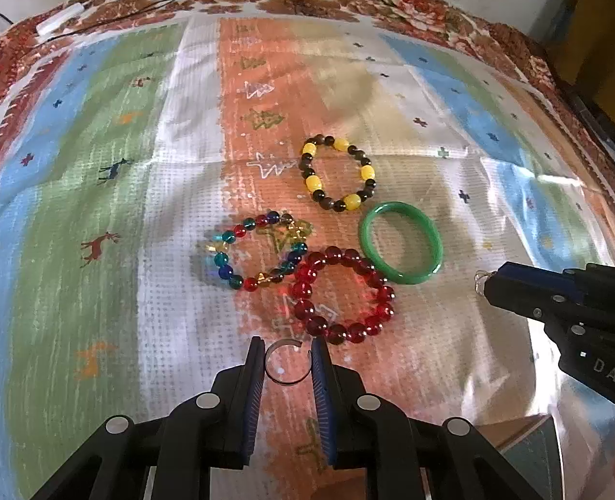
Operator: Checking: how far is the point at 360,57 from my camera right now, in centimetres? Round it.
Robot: 39
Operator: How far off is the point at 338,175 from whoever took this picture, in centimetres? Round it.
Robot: 25
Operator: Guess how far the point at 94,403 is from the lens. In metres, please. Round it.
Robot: 0.13
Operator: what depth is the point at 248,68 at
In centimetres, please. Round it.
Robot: 33
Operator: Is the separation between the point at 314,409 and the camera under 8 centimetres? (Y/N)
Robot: N.
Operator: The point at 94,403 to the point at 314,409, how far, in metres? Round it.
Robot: 0.14
